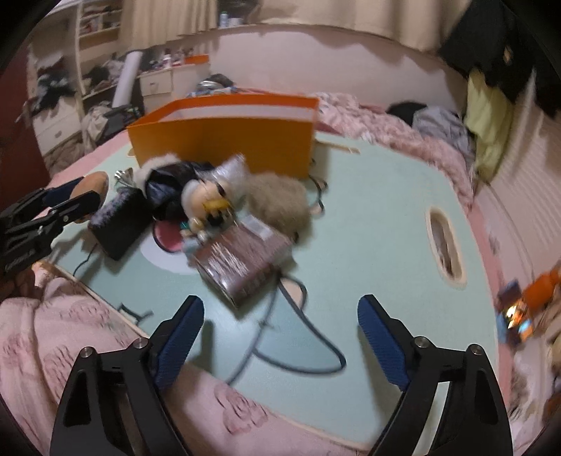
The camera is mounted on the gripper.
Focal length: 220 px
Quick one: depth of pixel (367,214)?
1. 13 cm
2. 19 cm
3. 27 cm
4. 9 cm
2
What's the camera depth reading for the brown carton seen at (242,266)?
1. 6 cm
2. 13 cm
2
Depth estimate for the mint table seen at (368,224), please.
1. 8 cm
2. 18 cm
2
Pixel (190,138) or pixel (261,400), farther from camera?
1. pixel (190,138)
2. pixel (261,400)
1
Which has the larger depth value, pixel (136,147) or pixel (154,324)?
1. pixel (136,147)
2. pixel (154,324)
1
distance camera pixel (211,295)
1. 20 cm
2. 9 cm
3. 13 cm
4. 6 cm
3
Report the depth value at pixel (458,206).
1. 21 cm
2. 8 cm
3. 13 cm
1
